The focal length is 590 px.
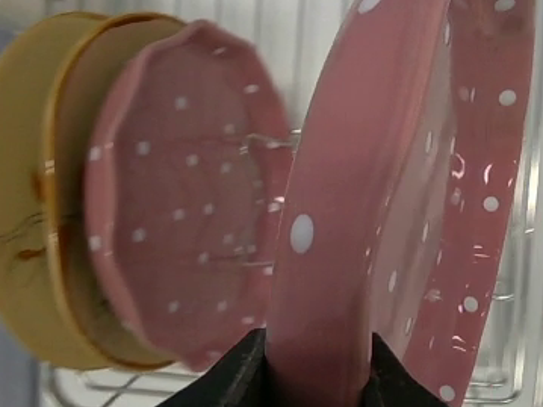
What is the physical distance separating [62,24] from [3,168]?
0.249 ft

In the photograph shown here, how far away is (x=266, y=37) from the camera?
45.8 cm

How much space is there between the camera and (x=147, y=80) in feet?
0.95

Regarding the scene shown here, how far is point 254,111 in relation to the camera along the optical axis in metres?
0.39

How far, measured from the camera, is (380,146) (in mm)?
97

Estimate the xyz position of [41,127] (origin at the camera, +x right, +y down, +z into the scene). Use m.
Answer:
(-0.107, -0.034, 0.296)

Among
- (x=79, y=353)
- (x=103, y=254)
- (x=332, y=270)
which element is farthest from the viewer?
(x=79, y=353)

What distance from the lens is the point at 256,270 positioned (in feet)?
1.34

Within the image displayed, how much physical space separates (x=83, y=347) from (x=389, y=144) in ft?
0.78

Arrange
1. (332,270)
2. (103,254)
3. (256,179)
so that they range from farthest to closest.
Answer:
1. (256,179)
2. (103,254)
3. (332,270)

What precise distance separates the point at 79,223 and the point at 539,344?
322 millimetres

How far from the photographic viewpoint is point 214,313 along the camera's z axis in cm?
36.1

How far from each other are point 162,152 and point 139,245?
1.94 inches

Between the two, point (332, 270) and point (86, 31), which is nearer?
point (332, 270)

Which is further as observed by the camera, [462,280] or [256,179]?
[256,179]

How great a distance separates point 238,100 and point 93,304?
0.503 ft

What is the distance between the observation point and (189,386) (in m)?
0.10

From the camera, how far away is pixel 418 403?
89 mm

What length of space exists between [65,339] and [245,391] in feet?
0.76

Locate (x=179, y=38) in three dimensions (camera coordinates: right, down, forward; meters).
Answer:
(-0.045, -0.081, 0.311)

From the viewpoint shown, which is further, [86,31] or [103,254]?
[86,31]

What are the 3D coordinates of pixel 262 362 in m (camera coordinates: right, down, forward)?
(-0.002, 0.033, 0.120)

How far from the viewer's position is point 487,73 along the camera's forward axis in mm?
214
